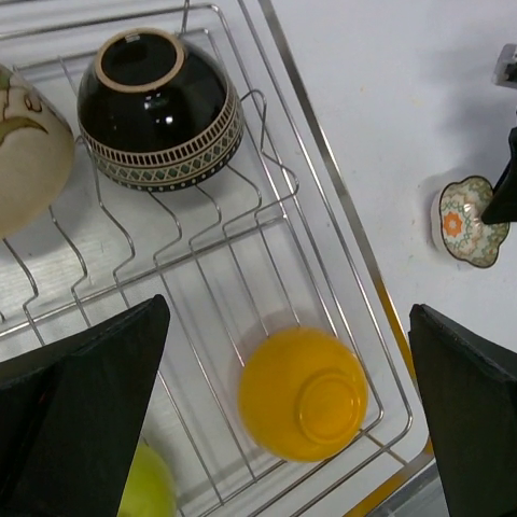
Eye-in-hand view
Picture-wise, does getting the dish rack seen at (249, 255) to the bowl seen at (302, 387) require moving it down or up? Answer: Down.
Is the bowl seen at (302, 387) narrow enough for a parallel gripper with a 7 centimetres stroke? (yes/no) Answer: No.
